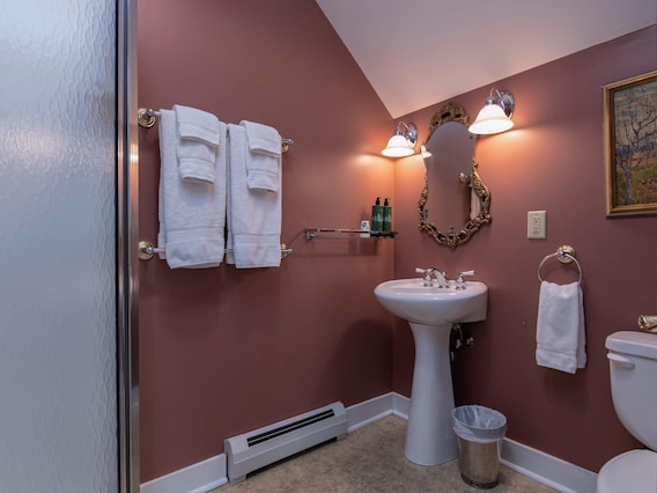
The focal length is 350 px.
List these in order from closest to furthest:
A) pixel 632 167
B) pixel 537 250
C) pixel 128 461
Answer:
1. pixel 128 461
2. pixel 632 167
3. pixel 537 250

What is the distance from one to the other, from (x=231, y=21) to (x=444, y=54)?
102cm

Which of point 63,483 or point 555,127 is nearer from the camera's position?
point 63,483

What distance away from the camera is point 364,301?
2.08m

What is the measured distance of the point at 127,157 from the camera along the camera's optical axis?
89cm

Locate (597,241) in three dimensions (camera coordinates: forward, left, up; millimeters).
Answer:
(1410, -1066, 21)

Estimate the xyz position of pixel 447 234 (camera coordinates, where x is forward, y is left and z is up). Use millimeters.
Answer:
(1916, -640, 65)

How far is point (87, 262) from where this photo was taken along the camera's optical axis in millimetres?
808

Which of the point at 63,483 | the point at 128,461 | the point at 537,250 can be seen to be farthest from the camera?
the point at 537,250

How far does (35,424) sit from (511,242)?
1.78m

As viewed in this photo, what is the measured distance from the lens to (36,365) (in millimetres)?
706

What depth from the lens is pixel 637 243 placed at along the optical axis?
4.31 feet

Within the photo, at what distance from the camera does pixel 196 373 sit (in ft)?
4.78

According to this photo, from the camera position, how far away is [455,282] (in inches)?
71.3

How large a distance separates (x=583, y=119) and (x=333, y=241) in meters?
1.22

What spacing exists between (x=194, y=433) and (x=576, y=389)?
5.20 ft

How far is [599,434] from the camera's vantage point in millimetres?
1401

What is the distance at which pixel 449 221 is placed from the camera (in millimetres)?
1908

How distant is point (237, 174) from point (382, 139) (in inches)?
41.5

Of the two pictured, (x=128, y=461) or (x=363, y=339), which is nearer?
(x=128, y=461)

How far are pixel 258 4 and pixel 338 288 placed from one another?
143 centimetres

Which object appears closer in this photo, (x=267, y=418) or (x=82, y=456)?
(x=82, y=456)

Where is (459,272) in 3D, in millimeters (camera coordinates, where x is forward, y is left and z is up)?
(1875, -694, -138)
